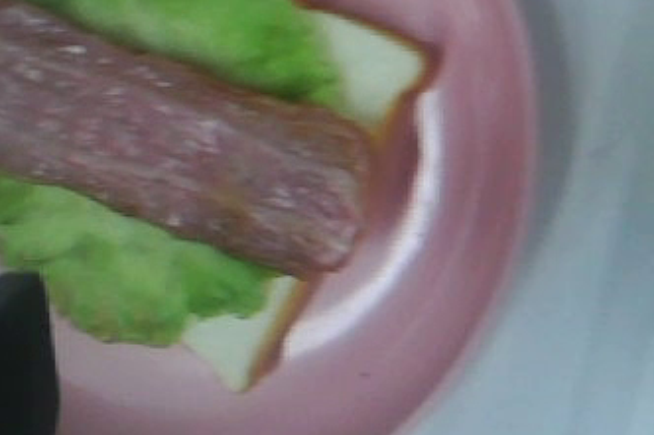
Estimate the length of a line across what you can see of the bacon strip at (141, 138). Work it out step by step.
True span ≈ 4.6 cm
Opposite edges: (118, 211), (168, 58)
Span in the image = sqrt((168 - 118)^2 + (211 - 58)^2) = 161 px
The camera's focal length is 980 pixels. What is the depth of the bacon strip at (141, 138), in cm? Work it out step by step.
Distance = focal length * true span / span in the image = 980 * 4.6 / 161 = 28.0 cm
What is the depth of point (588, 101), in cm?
28.7
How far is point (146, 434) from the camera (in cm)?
29.2
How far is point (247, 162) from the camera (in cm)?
27.0
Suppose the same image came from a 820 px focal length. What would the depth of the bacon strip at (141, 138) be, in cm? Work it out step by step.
Distance = focal length * true span / span in the image = 820 * 4.6 / 161 = 23.4 cm
